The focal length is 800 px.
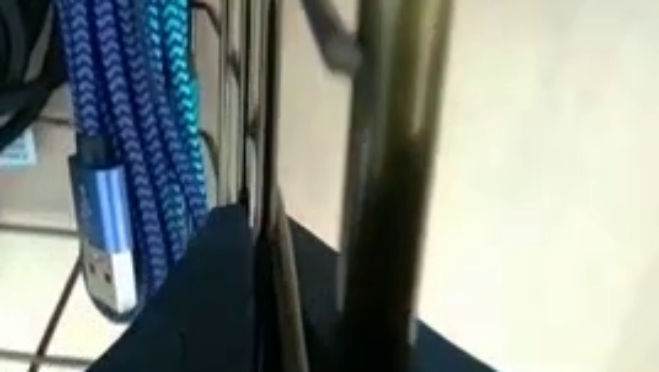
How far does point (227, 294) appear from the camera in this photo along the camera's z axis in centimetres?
8.0

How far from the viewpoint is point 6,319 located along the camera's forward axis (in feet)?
0.664

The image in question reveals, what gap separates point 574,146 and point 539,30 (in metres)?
0.027

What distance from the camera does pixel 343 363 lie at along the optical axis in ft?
0.225

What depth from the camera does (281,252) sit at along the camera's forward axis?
92 millimetres

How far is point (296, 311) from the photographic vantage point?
3.21 inches

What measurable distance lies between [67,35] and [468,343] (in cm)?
12.0

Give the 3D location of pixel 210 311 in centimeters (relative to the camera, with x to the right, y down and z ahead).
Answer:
(-1.1, 1.2, 7.6)

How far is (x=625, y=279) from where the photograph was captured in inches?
7.83

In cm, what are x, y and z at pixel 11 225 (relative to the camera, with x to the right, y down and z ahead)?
(-7.9, 1.0, 19.1)

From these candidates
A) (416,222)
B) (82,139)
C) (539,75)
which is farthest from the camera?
(539,75)

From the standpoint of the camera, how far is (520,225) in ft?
0.627

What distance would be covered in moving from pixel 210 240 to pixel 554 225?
0.115 meters

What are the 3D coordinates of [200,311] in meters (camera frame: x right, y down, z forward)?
(-0.012, 0.012, 0.076)

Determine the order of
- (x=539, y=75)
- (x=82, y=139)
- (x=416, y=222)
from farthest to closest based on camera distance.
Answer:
(x=539, y=75)
(x=82, y=139)
(x=416, y=222)

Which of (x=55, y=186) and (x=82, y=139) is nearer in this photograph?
(x=82, y=139)

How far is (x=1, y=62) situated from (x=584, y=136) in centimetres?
12.3

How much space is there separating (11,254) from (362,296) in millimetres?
155

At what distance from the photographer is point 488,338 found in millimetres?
205

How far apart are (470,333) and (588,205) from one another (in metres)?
0.041

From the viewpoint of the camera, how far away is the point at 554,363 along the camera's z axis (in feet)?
0.687

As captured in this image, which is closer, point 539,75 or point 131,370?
point 131,370

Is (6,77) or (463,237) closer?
(6,77)
